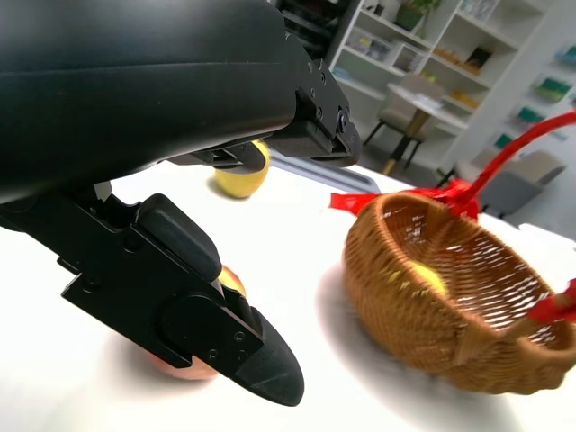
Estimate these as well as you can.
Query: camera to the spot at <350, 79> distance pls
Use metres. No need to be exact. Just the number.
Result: 3.29
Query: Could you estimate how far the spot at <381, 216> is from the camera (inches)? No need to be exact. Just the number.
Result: 11
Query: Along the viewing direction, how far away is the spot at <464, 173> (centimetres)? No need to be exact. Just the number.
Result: 258
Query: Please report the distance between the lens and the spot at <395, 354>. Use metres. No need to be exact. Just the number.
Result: 0.26
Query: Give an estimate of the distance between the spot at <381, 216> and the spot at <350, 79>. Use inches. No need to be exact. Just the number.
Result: 130
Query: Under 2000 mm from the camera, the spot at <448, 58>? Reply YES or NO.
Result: NO
